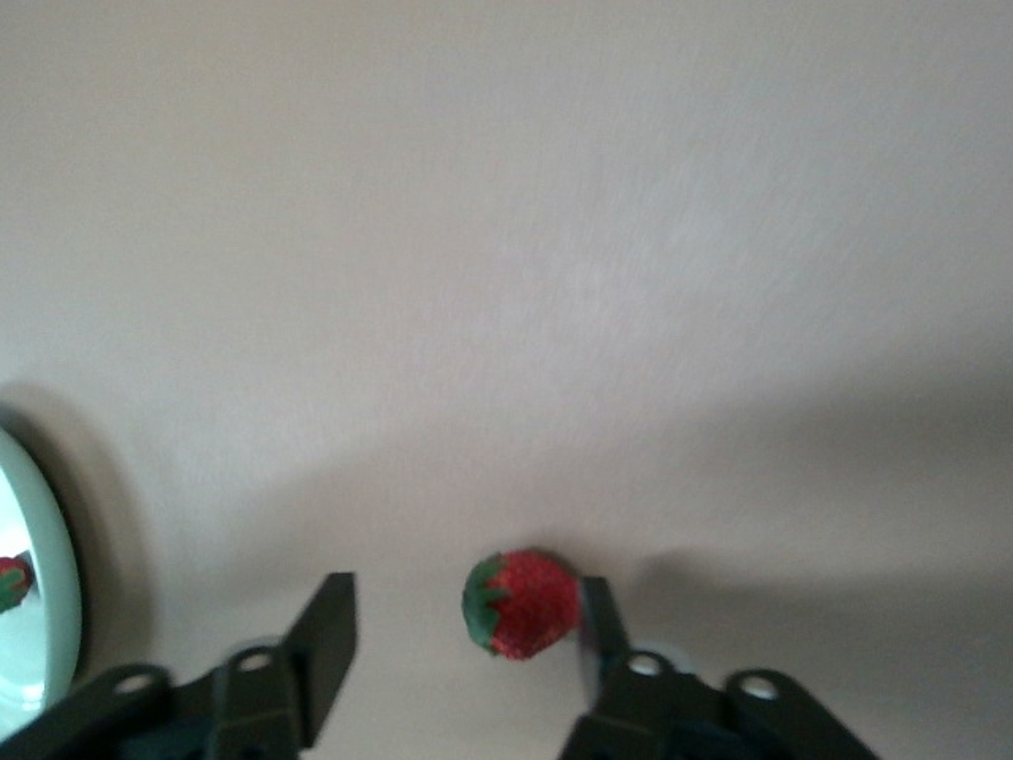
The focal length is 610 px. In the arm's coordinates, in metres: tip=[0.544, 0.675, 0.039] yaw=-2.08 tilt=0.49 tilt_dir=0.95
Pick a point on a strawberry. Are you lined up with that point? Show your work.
Strawberry: at (523, 597)
Where the gripper would land: (519, 569)
Offset right in the picture: about 0.003 m
Offset up in the picture: about -0.007 m
Picture right, in the arm's axes = (cos(yaw), sin(yaw)) = (cos(-2.08), sin(-2.08)) = (-0.487, -0.873)
Picture up, in the arm's axes = (-sin(yaw), cos(yaw)) = (0.873, -0.487)
Move = offset right * picture right + offset up * picture up = 0.003 * (-0.487, -0.873) + (-0.007) * (0.873, -0.487) = (-0.008, 0.001) m
Target = tip + move = (0.544, 0.675) + (-0.008, 0.001) = (0.536, 0.676) m
Distance to move = sqrt((-0.008)^2 + 0.001^2) = 0.008 m
Lined up (within 0.02 m)? 0.008 < 0.02, so yes
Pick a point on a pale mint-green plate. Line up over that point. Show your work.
Pale mint-green plate: at (40, 681)
Where the gripper would land: (519, 569)
Offset right in the picture: about -0.310 m
Offset up in the picture: about -0.118 m
Picture right, in the arm's axes = (cos(yaw), sin(yaw)) = (cos(-2.08), sin(-2.08)) = (-0.487, -0.873)
Picture up, in the arm's axes = (-sin(yaw), cos(yaw)) = (0.873, -0.487)
Move = offset right * picture right + offset up * picture up = -0.310 * (-0.487, -0.873) + (-0.118) * (0.873, -0.487) = (0.048, 0.328) m
Target = tip + move = (0.544, 0.675) + (0.048, 0.328) = (0.592, 1.003) m
Distance to move = sqrt(0.048^2 + 0.328^2) = 0.331 m
Lined up before the move (within 0.02 m)? 0.331 >= 0.02, so no
